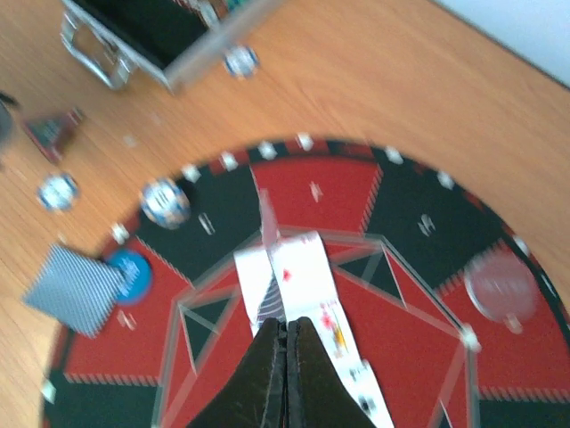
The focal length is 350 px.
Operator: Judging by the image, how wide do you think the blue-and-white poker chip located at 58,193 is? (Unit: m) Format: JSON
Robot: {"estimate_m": 0.040}
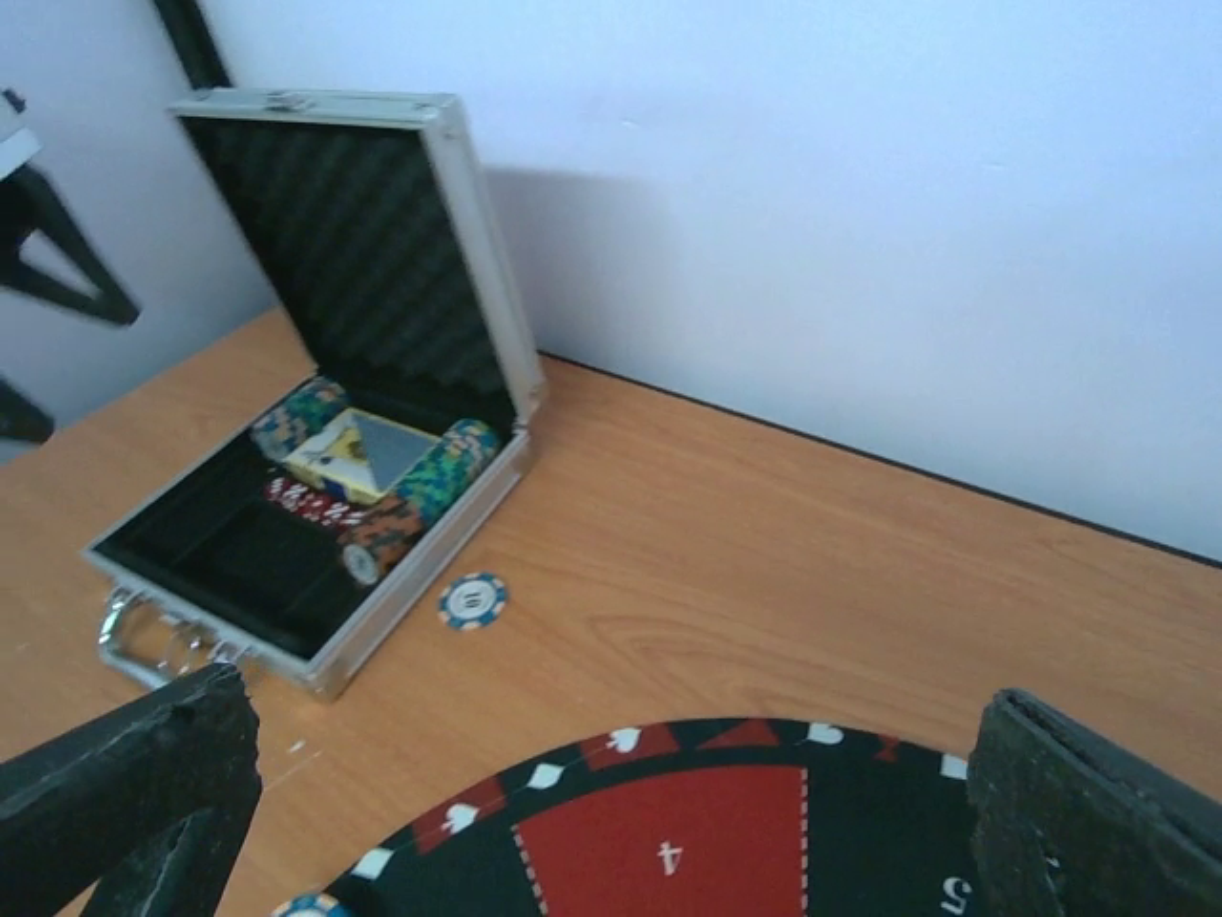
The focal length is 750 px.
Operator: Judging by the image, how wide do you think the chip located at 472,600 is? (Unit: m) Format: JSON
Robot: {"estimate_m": 0.040}
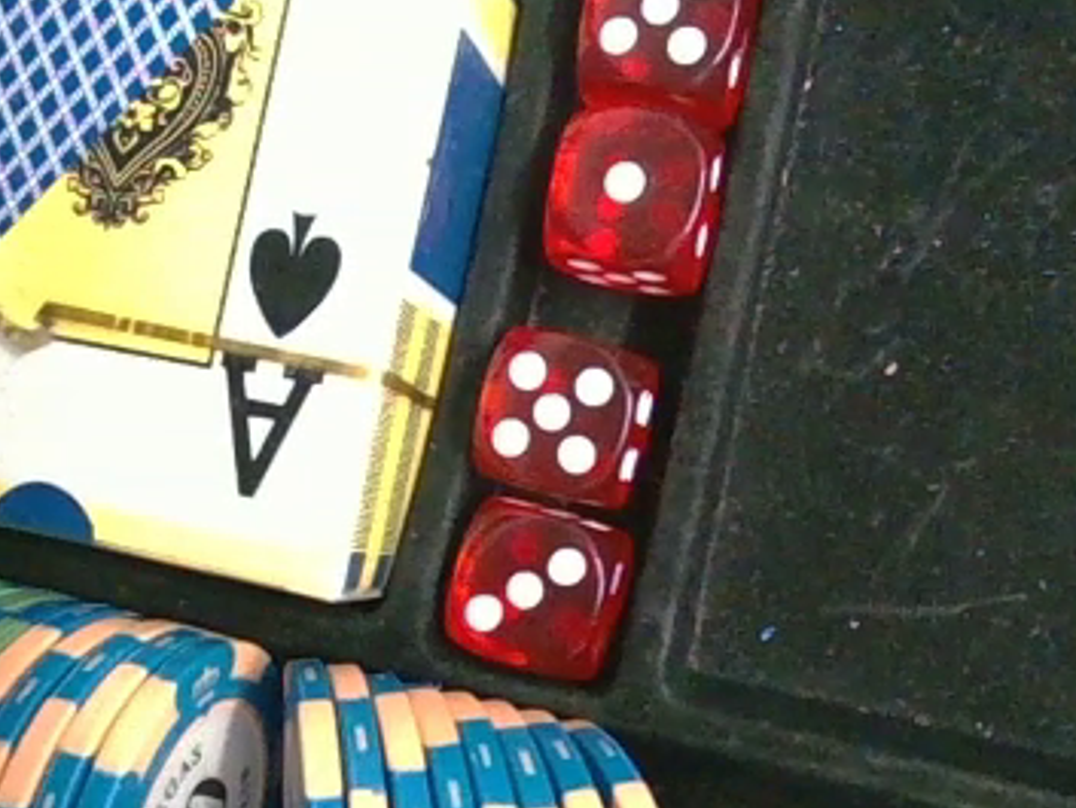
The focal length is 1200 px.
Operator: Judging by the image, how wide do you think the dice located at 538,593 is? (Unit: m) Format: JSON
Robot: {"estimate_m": 0.018}
